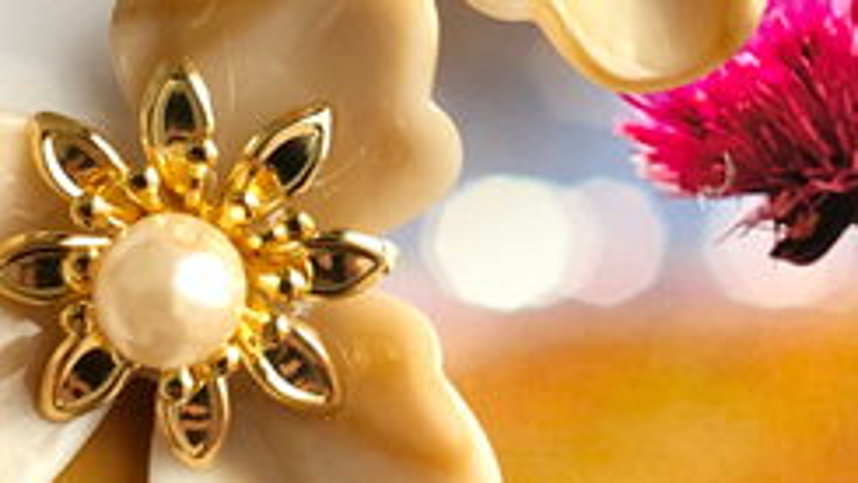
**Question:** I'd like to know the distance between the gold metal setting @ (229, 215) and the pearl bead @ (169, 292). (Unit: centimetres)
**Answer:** It's about 0.5 cm.

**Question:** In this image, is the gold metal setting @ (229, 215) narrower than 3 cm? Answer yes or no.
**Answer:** yes

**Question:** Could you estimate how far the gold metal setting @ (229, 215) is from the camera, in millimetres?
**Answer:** Around 133 mm.

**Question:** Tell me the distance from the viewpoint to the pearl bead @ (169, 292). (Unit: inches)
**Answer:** The depth is 5.1 in.

